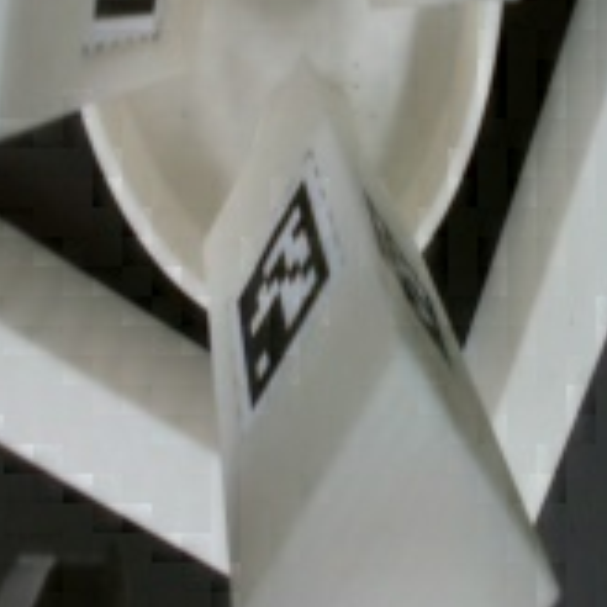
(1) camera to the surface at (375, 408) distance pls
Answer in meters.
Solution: 0.081 meters.
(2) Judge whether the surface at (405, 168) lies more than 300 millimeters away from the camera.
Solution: No.
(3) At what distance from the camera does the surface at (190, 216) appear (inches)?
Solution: 6.3 inches.
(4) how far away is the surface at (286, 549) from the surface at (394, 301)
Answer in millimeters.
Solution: 26 millimeters.
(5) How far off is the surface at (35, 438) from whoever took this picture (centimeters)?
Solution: 16.0 centimeters.
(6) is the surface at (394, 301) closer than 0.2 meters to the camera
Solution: Yes.
